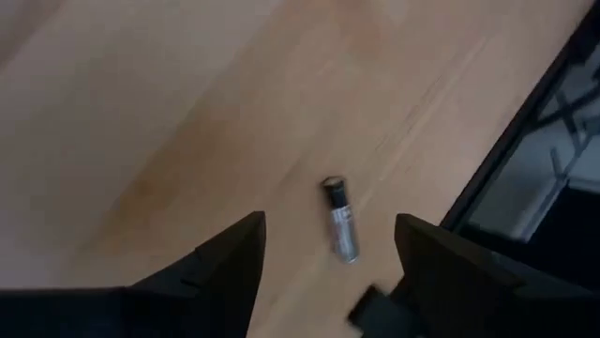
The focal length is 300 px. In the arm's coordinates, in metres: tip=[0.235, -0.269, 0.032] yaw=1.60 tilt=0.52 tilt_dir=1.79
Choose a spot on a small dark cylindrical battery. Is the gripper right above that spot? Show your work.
Small dark cylindrical battery: at (334, 186)
Spot straight below the gripper: (289, 199)
Offset right in the picture ≈ 0.020 m
Offset up in the picture ≈ 0.004 m
Picture right, in the arm's axes = (cos(yaw), sin(yaw)) = (cos(1.60), sin(1.60)) = (-0.029, 1.000)
Picture up, in the arm's axes = (-sin(yaw), cos(yaw)) = (-1.000, -0.029)
Move = offset right × picture right + offset up × picture up = 0.020 × (-0.029, 1.000) + 0.004 × (-1.000, -0.029) = (-0.005, 0.020) m
New position = tip + move = (0.235, -0.269) + (-0.005, 0.020) = (0.230, -0.249) m
Distance to move = √((-0.005)² + 0.020²) = 0.021 m
Lined up (within 0.02 m)? 0.021 ≥ 0.02, so no
